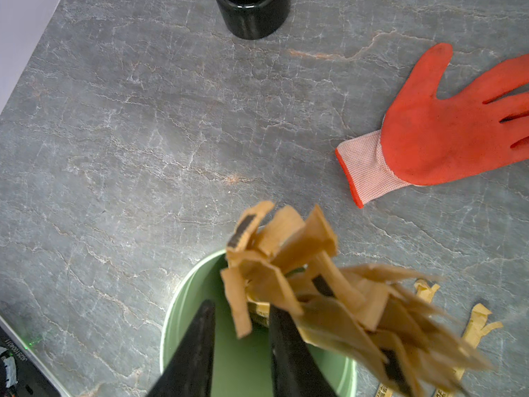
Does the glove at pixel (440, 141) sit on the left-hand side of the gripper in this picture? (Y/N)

N

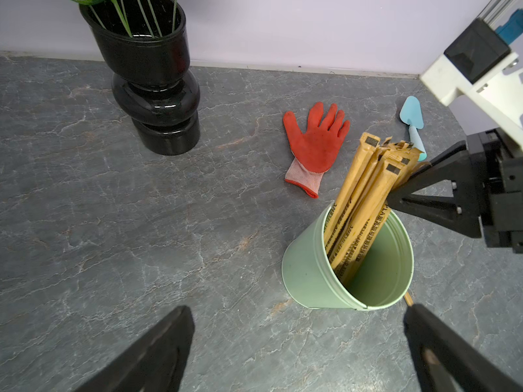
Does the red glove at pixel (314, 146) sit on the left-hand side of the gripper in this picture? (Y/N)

N

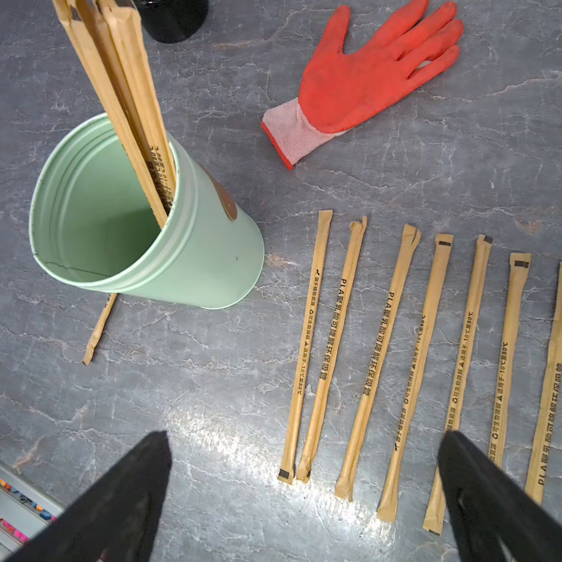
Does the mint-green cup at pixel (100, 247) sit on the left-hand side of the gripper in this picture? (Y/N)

Y

